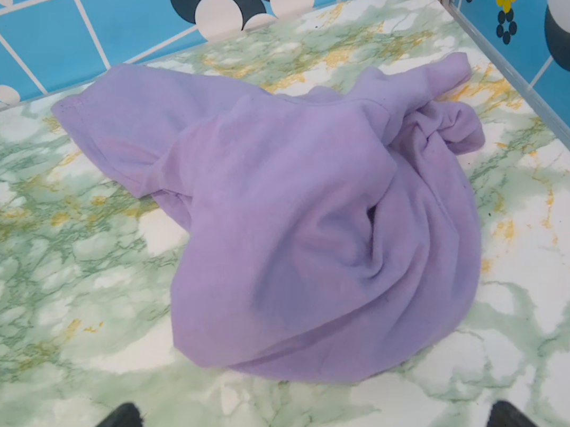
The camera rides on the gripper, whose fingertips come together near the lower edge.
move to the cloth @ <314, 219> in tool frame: right by 0 cm; up by 1 cm; forward by 10 cm
